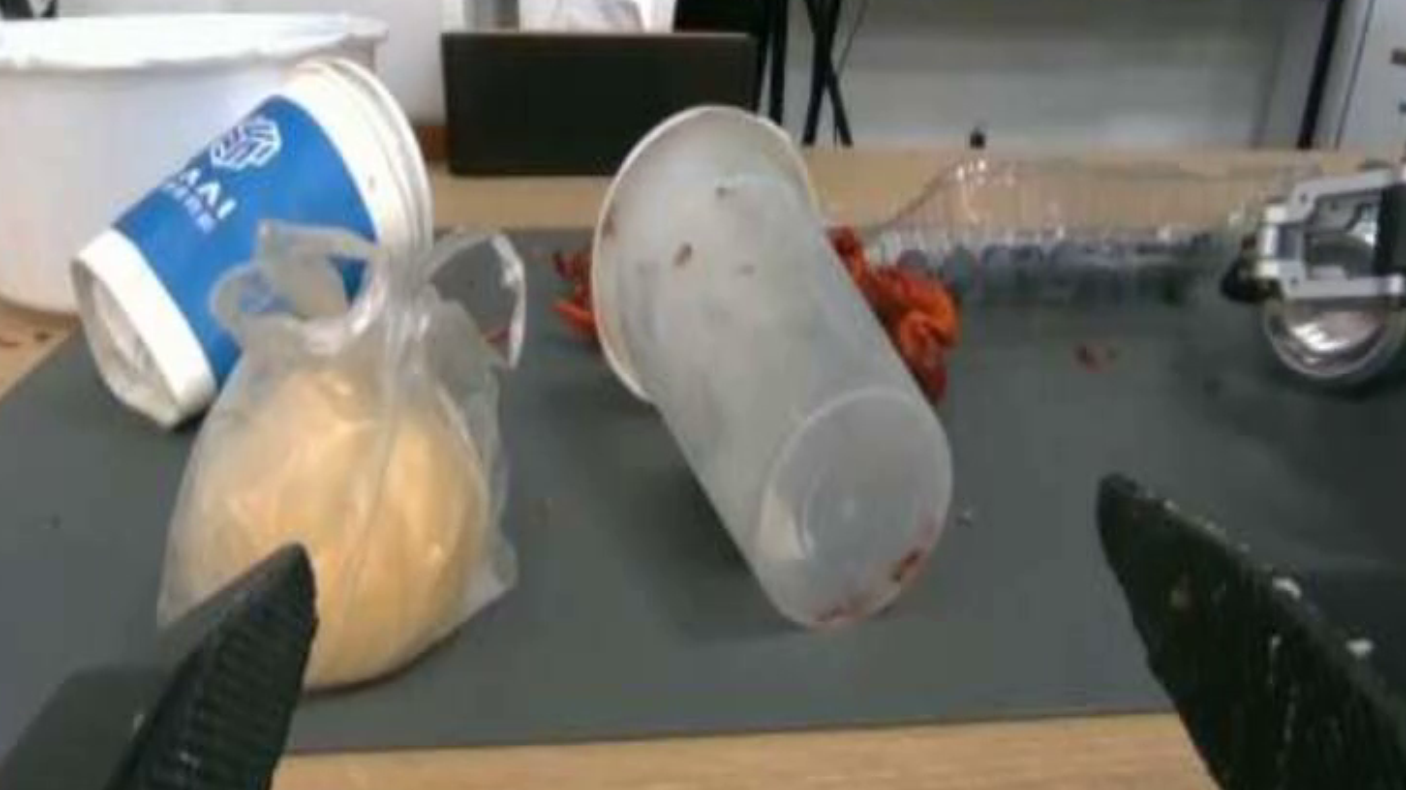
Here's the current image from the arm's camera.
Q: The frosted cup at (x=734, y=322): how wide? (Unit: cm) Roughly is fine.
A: 6 centimeters
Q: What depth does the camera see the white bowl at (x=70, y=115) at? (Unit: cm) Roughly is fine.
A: 39 centimeters
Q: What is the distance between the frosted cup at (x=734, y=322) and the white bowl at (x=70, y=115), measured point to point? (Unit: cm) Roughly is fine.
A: 29 centimeters
